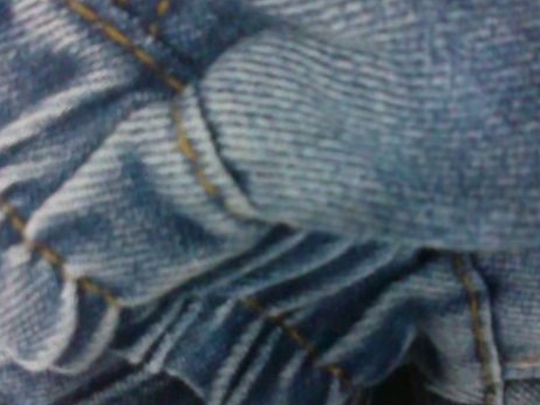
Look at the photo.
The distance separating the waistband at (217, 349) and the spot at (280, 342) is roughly 0.9 cm.
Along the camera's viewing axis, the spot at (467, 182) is 9.0 cm out.
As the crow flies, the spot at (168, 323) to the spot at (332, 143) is 3.5 cm.
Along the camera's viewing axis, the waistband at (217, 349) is 10.2 cm out.
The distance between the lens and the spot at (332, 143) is 9.2 cm.
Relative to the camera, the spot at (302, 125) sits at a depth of 9.2 cm.
